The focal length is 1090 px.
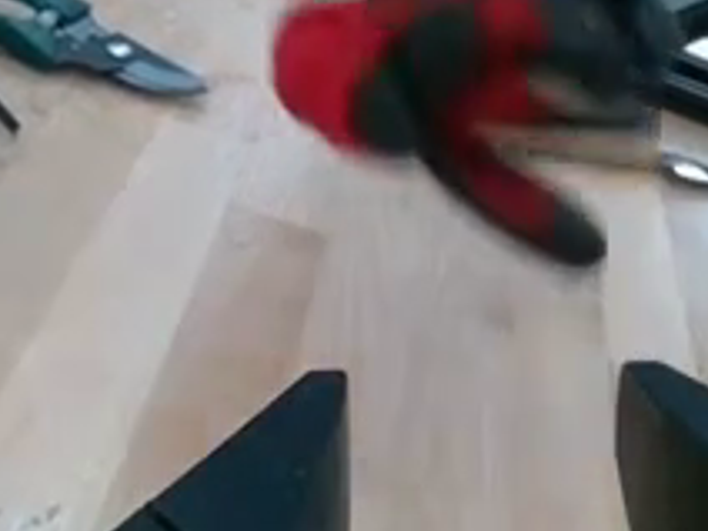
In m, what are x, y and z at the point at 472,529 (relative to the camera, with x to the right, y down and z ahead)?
(0.042, 0.094, 0.390)

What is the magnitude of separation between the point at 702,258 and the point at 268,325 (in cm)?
27.9

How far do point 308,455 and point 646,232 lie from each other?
1.779ft

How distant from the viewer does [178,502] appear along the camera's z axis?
77 mm

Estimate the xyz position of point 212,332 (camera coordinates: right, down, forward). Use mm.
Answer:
(-55, 26, 424)

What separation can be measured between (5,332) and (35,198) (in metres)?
0.08

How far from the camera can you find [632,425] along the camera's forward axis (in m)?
0.10

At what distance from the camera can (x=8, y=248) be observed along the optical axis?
1.392ft

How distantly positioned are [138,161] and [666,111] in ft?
1.32

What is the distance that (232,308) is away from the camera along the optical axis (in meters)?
0.44

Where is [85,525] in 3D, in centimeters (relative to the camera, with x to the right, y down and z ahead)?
(-8.3, 8.0, 34.0)

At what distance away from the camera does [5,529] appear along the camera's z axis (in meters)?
0.33

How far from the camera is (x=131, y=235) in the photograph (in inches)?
17.86

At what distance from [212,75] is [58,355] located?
22.8cm

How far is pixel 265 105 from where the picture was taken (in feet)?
1.86

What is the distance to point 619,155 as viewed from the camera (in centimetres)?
66.0

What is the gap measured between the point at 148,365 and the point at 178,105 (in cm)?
18.4

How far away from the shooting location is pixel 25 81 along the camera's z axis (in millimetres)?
514
